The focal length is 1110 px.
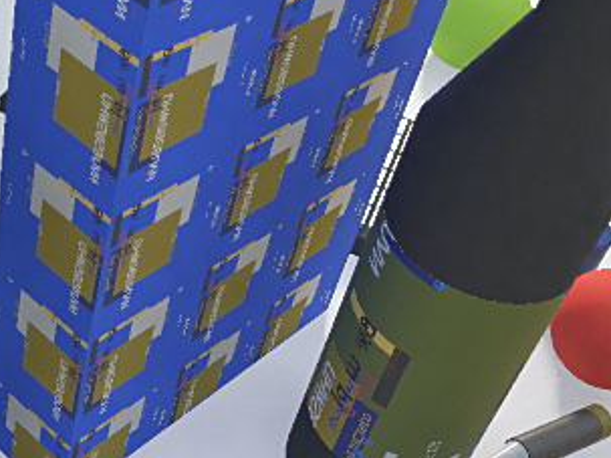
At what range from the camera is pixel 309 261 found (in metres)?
0.51

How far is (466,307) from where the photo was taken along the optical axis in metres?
0.39

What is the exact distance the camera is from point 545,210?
35.9 centimetres

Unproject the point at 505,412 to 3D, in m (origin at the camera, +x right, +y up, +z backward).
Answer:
(0.099, -0.092, -0.555)

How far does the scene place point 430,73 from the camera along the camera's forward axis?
0.77 meters

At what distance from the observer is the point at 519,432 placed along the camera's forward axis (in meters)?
0.55

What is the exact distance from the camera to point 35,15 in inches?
12.89

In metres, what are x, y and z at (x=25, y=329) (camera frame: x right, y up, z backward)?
(-0.104, -0.038, -0.407)

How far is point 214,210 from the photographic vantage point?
1.314 feet

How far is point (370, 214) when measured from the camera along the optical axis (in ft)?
2.04

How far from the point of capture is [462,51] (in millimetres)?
751
